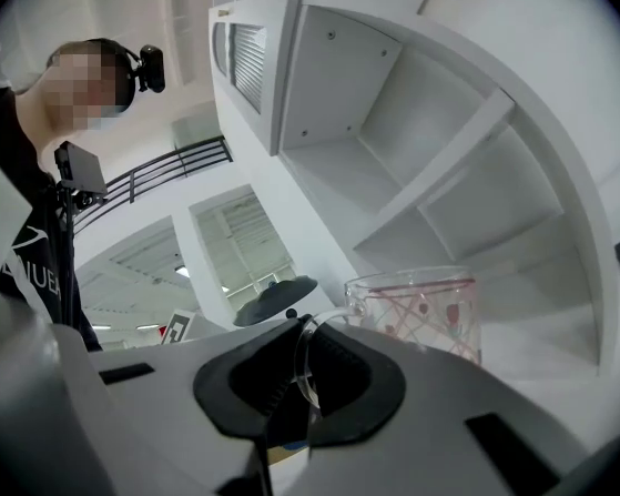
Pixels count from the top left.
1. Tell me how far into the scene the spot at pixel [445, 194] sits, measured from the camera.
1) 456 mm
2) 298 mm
2)
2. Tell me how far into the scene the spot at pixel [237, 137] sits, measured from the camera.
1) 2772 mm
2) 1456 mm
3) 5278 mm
2)
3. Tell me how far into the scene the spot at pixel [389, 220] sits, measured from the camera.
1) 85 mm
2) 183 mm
2)
